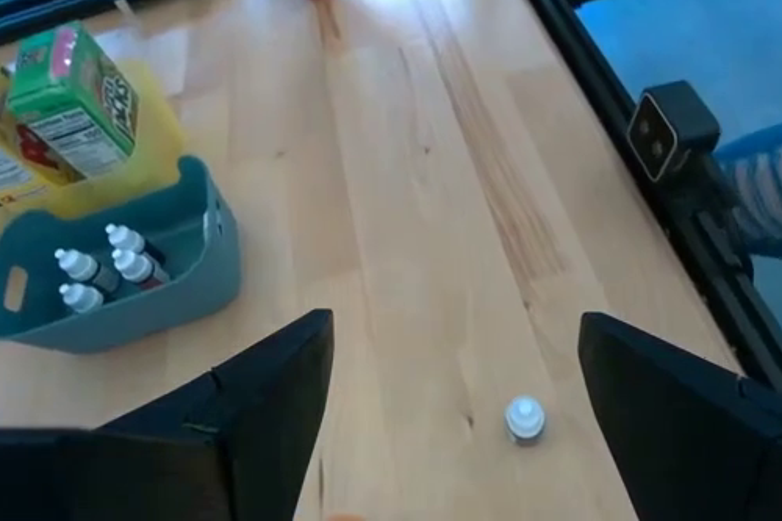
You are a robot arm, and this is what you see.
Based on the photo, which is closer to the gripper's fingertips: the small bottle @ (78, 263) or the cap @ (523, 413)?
The cap

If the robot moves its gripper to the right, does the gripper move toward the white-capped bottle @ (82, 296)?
No

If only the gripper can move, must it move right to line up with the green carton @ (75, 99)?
No

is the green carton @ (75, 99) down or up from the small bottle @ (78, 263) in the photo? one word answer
Up

